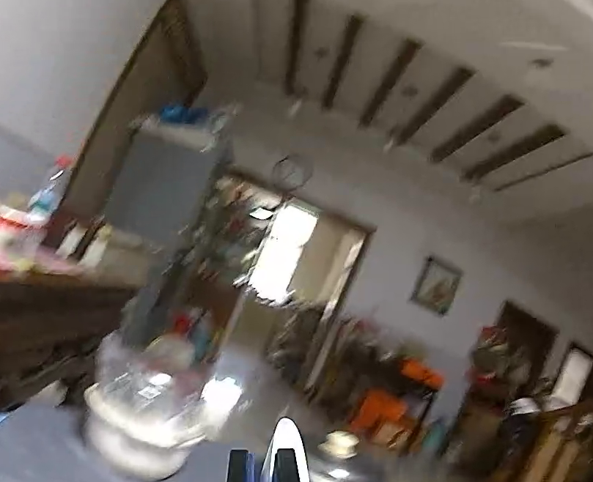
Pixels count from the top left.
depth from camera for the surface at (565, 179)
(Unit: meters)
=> 3.31
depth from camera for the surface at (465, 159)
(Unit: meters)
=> 4.10
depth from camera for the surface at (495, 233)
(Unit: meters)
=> 5.12
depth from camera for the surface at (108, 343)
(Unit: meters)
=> 0.58
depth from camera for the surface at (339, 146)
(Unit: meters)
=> 5.11
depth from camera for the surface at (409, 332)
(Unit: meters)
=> 4.92
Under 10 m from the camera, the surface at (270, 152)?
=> Yes.
